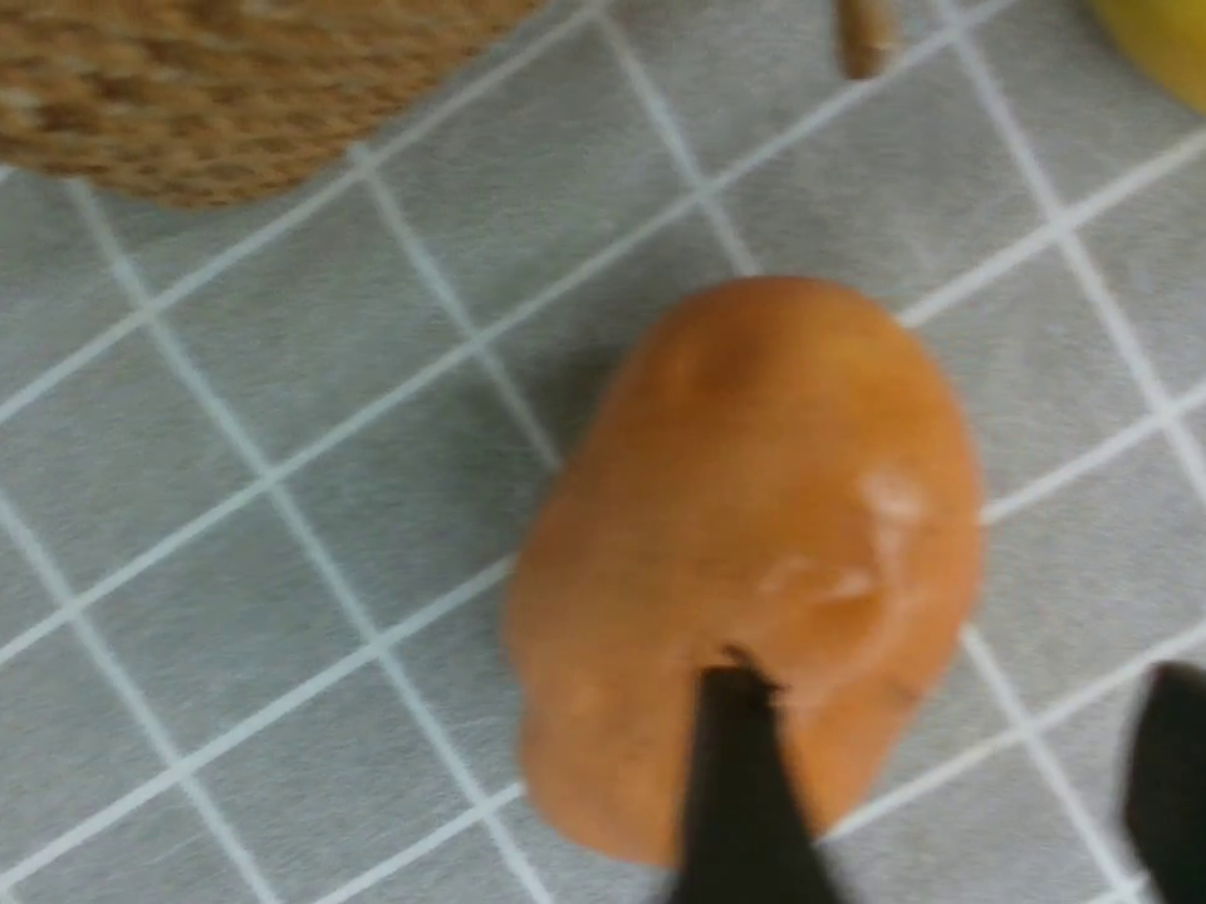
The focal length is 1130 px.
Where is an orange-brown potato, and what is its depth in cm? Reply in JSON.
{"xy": [756, 522], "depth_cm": 15.3}
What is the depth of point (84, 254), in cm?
21.6
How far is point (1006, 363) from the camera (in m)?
0.200
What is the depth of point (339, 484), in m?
0.216
